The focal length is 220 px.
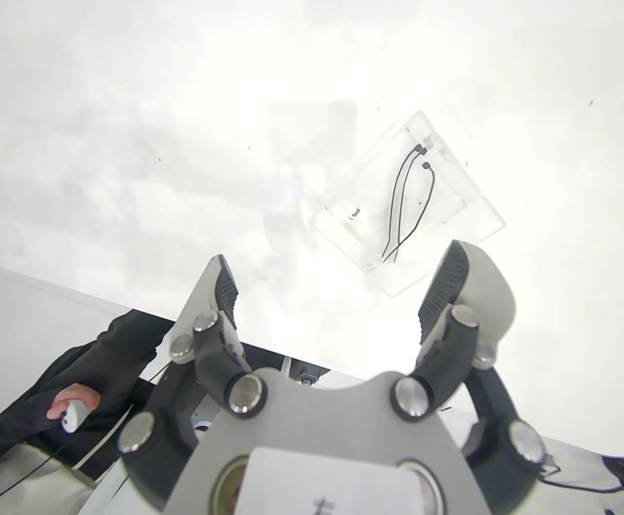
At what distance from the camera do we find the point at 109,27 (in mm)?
143

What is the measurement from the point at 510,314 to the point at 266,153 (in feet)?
0.569

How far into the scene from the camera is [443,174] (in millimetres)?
165

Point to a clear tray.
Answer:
(468, 195)

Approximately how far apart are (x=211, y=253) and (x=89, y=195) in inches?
4.57

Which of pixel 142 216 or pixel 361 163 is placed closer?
pixel 361 163

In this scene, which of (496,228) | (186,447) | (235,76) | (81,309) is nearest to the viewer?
(186,447)

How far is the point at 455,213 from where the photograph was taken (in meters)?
0.177

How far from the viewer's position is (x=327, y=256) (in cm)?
20.5

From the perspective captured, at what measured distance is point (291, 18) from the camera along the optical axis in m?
0.134

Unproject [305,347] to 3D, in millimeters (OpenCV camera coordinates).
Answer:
(-31, 132, 266)

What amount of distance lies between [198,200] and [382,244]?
16.8 centimetres

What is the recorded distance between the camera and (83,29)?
0.474 feet

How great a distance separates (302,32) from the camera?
137 mm

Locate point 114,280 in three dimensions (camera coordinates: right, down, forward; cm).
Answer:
(-24.0, 4.4, 24.1)

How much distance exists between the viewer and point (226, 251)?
21.2cm

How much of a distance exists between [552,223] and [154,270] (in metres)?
0.371

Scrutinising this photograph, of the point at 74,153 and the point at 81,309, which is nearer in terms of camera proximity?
the point at 74,153
